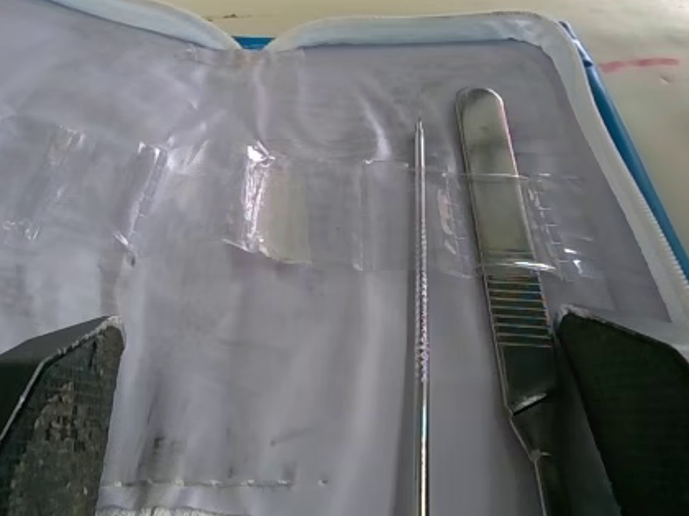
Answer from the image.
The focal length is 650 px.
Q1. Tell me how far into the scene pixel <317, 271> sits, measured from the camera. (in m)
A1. around 0.113 metres

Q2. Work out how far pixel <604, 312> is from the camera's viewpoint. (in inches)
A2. around 3.5 inches

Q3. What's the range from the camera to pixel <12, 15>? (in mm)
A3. around 166 millimetres

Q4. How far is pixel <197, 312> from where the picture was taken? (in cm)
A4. around 10.7 centimetres

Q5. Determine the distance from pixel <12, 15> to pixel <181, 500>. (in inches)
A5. around 5.7 inches

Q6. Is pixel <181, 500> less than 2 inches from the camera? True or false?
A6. false

